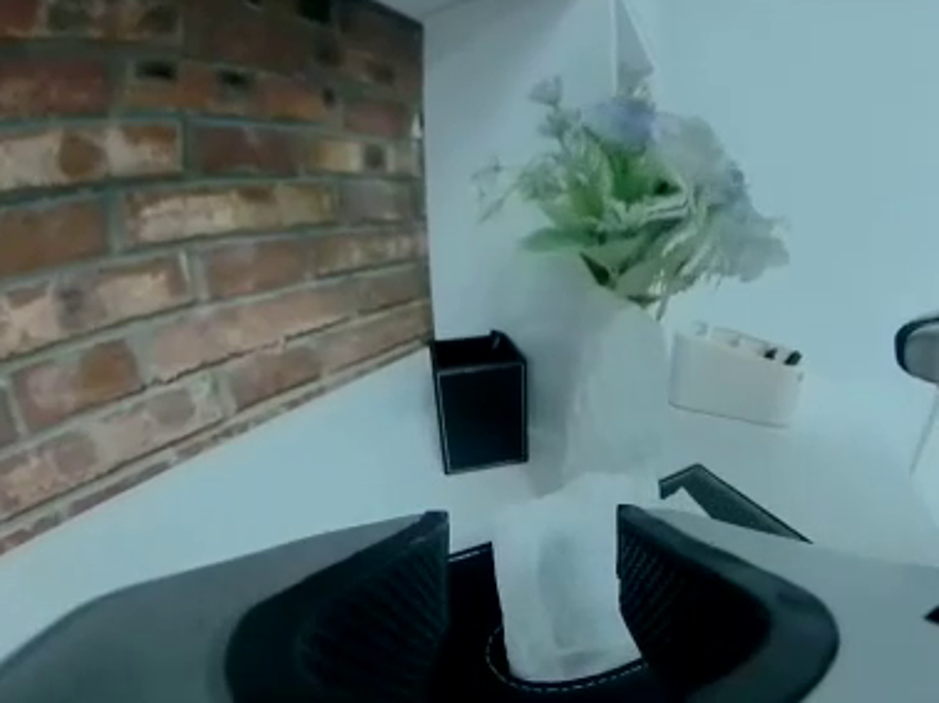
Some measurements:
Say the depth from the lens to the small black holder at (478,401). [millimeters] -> 349 millimeters
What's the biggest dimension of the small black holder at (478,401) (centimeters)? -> 14.2 centimeters
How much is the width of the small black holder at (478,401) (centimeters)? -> 8.8 centimeters
